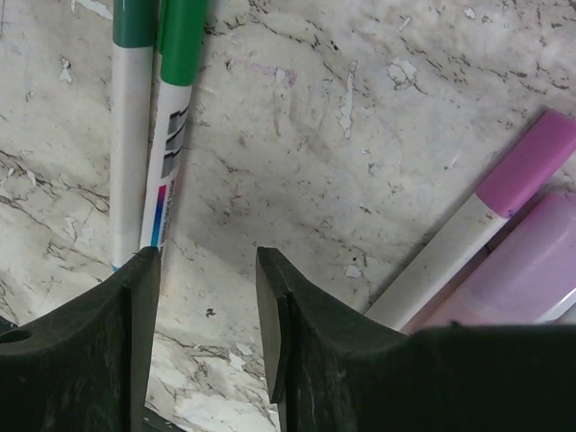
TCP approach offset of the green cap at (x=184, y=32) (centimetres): 3
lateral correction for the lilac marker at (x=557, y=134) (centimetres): 10 right
